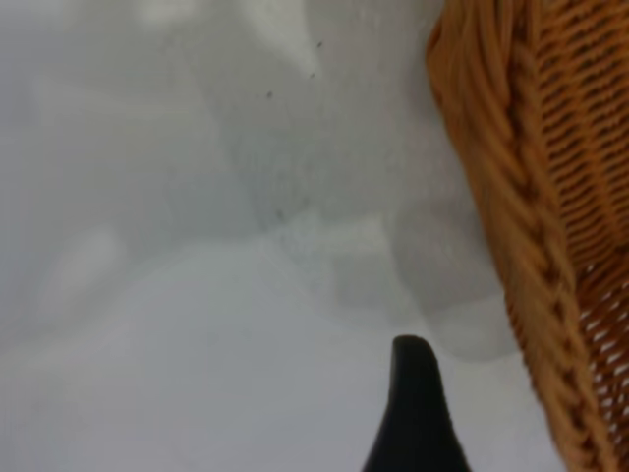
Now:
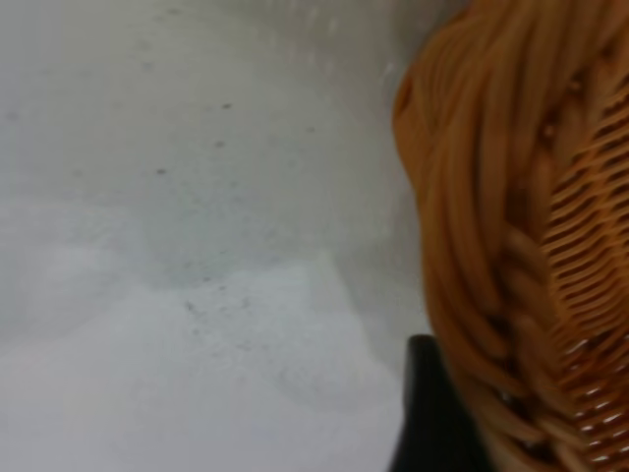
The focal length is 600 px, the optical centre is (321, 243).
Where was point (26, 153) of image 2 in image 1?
[176, 79]
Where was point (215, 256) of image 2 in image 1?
[304, 176]
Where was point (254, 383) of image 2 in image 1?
[325, 295]
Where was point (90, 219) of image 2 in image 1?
[216, 137]
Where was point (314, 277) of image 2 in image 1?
[379, 203]
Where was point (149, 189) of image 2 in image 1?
[260, 115]
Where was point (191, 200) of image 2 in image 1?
[290, 126]
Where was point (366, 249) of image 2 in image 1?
[420, 181]
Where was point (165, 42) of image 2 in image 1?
out of view
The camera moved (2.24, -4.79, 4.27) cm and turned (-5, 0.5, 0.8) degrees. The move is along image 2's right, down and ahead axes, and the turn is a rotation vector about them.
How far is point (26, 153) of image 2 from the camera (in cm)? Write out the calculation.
In image 1: (176, 79)
Lens distortion: small
Without the rotation = (176, 79) rotated by (5, -0.5, -0.8) degrees = (164, 23)
Parallax in x = 164 − 26 = 138 px
Pixels from centre = 164 − 321 = -157 px
Depth = (focal length × move right − pixels from centre × move ahead) / parallax = (600 × 2.24 − (-157) × 4.27) / 138 = (1344 − (-670.39)) / 138 = 2014.39 / 138 = 14.6 cm
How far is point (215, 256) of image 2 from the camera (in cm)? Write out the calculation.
In image 1: (304, 176)
Lens distortion: small
Without the rotation = (304, 176) rotated by (5, -0.5, -0.8) degrees = (297, 123)
Parallax in y = 123 − 256 = -133 px
Pixels from centre = 123 − 243 = -120 px
Depth = (focal length × move down − pixels from centre × move ahead) / parallax = (600 × (-4.79) − (-120) × 4.27) / (-133) = (-2874 − (-512.4)) / (-133) = -2361.6 / (-133) = 17.8 cm
